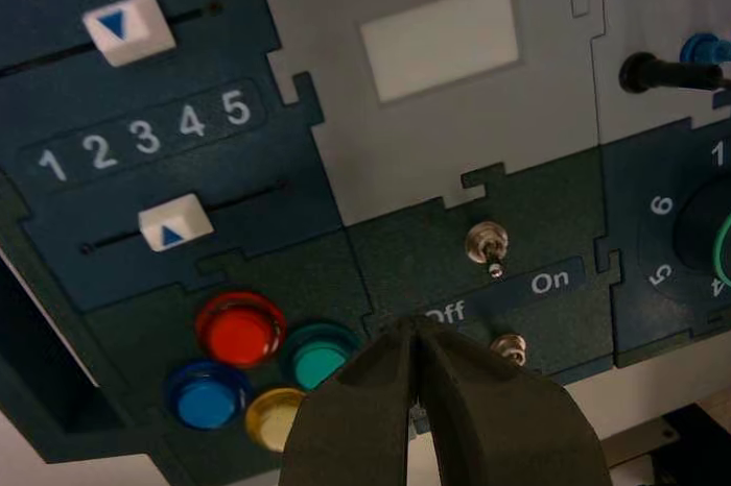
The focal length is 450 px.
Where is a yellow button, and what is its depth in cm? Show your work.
Pixel: (273, 409)
Opposite edges: (259, 443), (281, 388)
Size in the image = sqrt((281 - 259)**2 + (443 - 388)**2) = 59 px
Physical size ~ 2.5 cm
Distance = focal length * physical size / size in the image = 450 * 2.5 / 59 = 19.1 cm
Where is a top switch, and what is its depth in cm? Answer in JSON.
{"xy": [128, 28], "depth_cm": 11.7}
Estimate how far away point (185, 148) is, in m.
0.144
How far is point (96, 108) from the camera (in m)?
0.136
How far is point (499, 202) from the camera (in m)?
0.169
